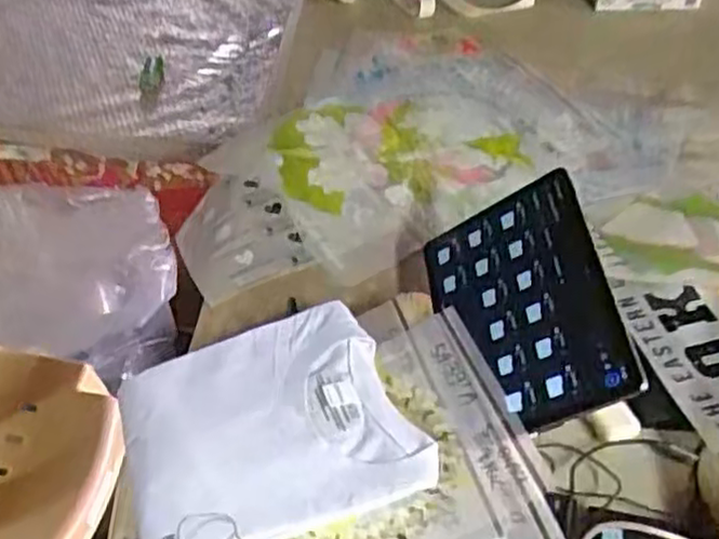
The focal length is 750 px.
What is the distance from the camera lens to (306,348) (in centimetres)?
74.9

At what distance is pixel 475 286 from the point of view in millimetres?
771

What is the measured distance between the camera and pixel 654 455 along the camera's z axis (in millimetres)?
727

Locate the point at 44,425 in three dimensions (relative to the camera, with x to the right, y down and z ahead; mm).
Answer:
(-500, 248, 1128)

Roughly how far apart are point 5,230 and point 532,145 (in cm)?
95.6

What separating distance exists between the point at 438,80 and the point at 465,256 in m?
0.425

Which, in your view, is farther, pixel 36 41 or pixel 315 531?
pixel 36 41

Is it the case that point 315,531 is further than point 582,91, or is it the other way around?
point 582,91

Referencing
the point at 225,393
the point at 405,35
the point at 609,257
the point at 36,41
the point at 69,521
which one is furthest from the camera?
the point at 36,41

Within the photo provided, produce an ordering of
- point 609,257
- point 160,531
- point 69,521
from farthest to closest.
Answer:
point 69,521, point 609,257, point 160,531

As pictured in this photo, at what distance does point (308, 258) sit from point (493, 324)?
0.858 ft

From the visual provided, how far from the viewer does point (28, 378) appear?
1160 millimetres

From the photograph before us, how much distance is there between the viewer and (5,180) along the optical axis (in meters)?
1.412

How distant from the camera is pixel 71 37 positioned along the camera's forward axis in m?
1.491

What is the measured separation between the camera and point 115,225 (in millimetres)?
1246

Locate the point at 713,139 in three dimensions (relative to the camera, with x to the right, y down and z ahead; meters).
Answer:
(0.449, -0.165, 1.046)

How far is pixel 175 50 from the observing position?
4.699 feet

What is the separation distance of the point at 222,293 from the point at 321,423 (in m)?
0.227

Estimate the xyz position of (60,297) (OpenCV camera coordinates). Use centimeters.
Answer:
(-54.7, 5.1, 130.6)

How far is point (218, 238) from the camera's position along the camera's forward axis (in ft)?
3.046

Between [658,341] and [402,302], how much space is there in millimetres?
249

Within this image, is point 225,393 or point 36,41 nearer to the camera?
point 225,393
